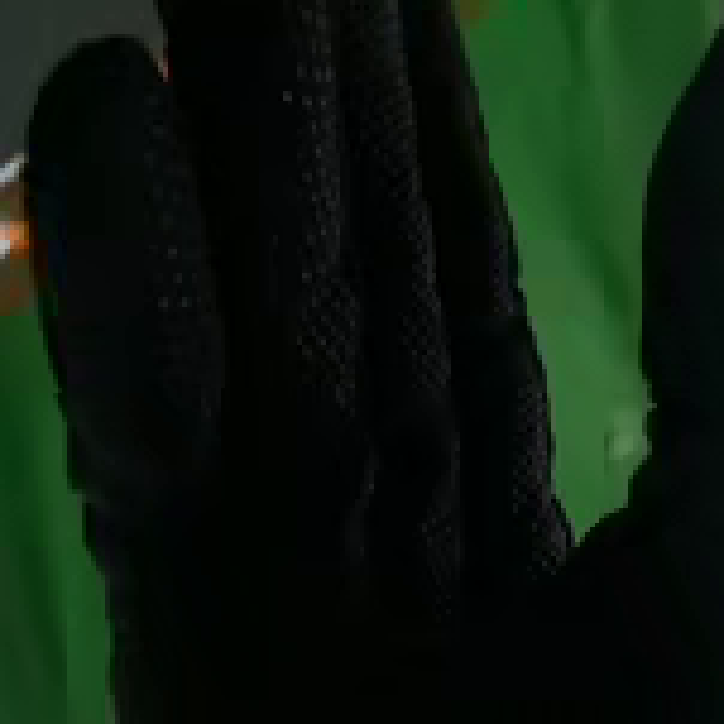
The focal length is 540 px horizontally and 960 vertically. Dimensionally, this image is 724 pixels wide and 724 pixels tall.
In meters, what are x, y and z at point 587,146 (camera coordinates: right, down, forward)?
(0.491, -0.265, 1.149)

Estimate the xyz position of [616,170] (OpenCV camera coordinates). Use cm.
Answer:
(55.7, -23.7, 115.4)

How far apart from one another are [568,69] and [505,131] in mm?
171

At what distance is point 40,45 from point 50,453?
1228 millimetres

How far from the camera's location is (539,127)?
1.138 metres

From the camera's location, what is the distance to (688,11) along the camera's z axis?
1195 mm

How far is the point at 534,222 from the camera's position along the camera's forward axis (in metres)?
1.125

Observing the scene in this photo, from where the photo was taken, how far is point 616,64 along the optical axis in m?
1.169

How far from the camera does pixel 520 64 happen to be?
3.749ft

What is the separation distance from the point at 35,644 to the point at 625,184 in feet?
4.776

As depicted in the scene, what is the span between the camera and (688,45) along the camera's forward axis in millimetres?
1191

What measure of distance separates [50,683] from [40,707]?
1.33 inches

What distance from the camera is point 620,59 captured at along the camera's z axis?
1.170 m

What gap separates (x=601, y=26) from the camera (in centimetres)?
117.0

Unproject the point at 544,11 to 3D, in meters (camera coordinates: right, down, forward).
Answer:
(0.402, -0.434, 1.158)

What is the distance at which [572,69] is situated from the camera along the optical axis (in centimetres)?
115.5

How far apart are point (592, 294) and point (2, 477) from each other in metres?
1.362

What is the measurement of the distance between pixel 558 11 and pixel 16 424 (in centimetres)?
136.1
